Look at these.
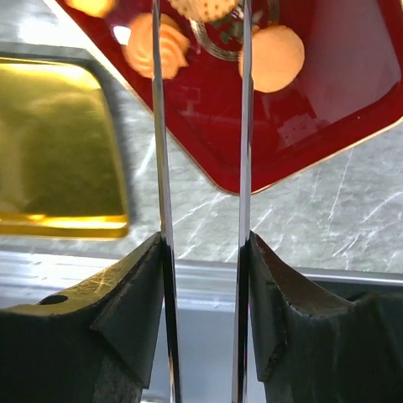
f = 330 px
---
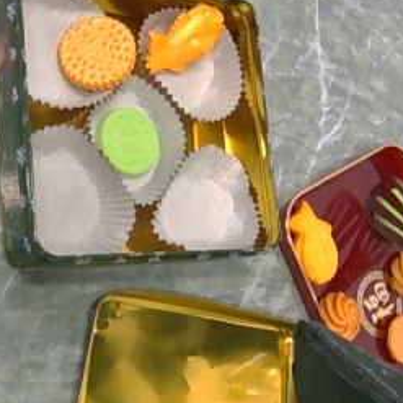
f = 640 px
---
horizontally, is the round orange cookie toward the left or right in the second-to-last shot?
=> right
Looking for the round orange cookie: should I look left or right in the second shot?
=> left
